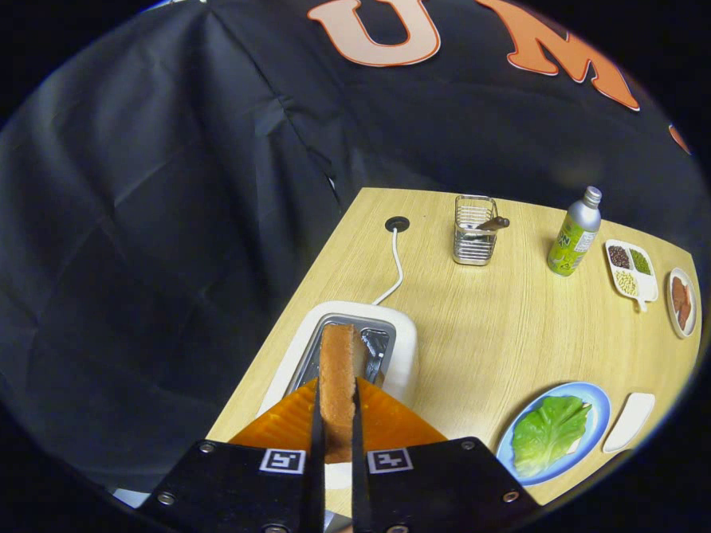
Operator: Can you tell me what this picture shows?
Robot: A gripper holds a slice of what looks like bread above a white appliance on a wooden table set with food and a few containers.
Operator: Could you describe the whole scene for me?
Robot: A black gripper with orange fingers holds a brown slice, probably bread, over a white appliance with a metal top. The light wooden table also has a wire basket, a green and silver bottle, a divided dish of small foods, and plates with a leafy vegetable and some brown food. Dark fabric covers the background, with large orange letters at the top.
Operator: What distance is the toaster seen at <407, 338> from the camera at? Roughly is fine.
Robot: 227 millimetres
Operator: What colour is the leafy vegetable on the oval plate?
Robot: It is green.
Operator: Is the spot at <221, 179> at less than 1000 millimetres from the camera?
Robot: Yes
Operator: How much more remote from the camera is the spot at <130, 336> than the spot at <231, 431>? Roughly is fine.
Robot: 112 millimetres
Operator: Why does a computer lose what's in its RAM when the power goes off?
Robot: Ordinary RAM is volatile, meaning it needs constant power to hold its data.
